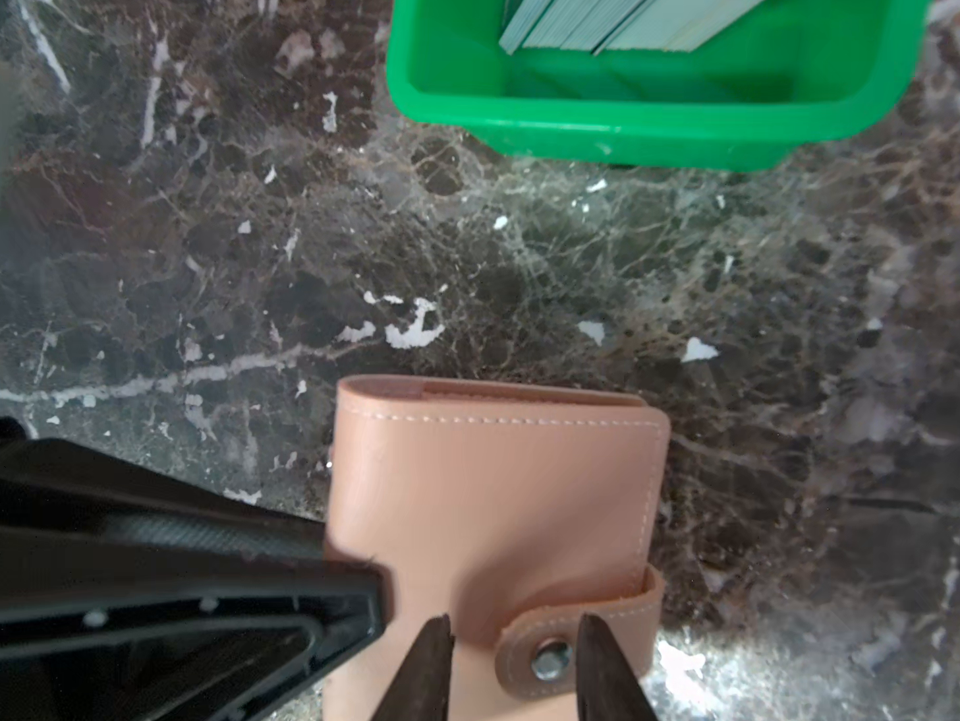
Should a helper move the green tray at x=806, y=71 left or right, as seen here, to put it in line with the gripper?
left
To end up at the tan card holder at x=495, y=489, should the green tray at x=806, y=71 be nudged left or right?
left
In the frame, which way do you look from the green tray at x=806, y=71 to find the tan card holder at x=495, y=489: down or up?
down
